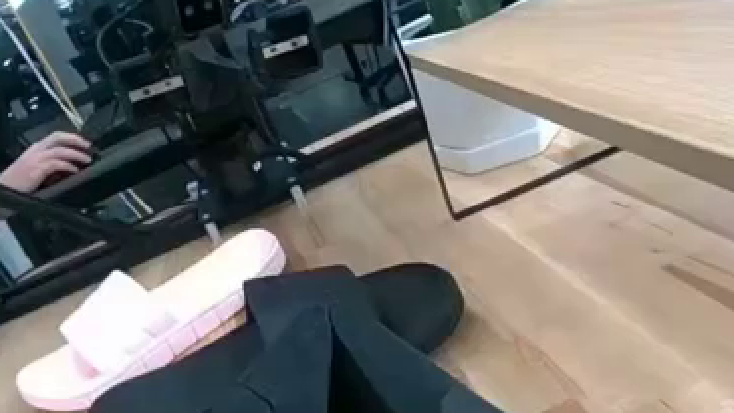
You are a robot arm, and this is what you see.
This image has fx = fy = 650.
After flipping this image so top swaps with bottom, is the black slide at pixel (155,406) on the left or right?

Left

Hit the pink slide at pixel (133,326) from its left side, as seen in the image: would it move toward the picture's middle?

Yes

